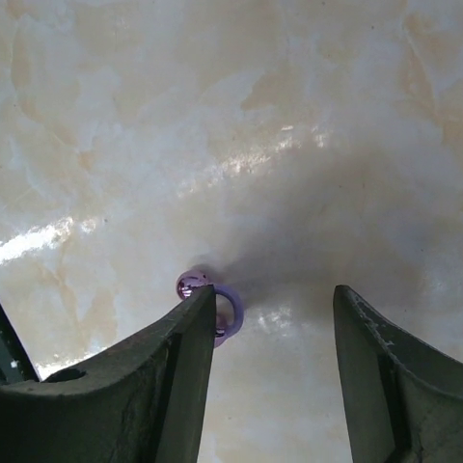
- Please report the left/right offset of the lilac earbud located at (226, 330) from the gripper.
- 0.019 m left
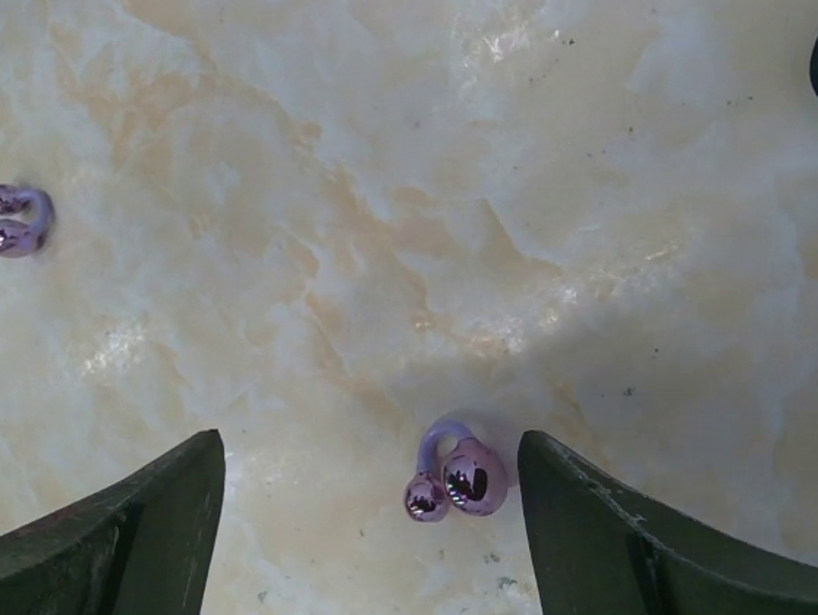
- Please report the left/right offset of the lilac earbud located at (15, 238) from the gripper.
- 0.138 m left
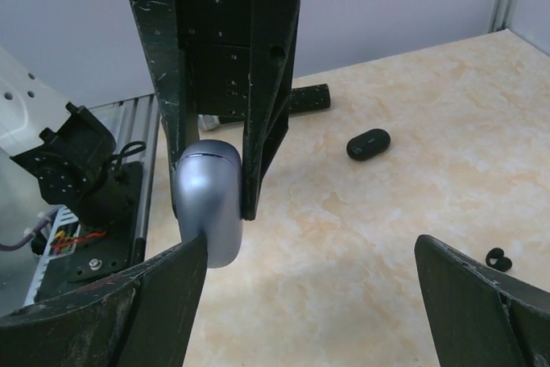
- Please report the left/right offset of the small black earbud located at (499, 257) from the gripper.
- 0.193 m right
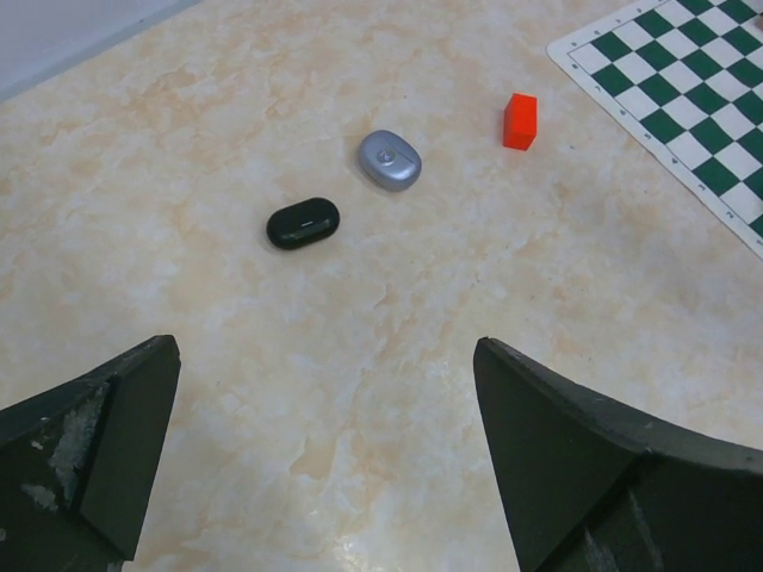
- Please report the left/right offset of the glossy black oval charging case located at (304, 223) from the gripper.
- 0.015 m left
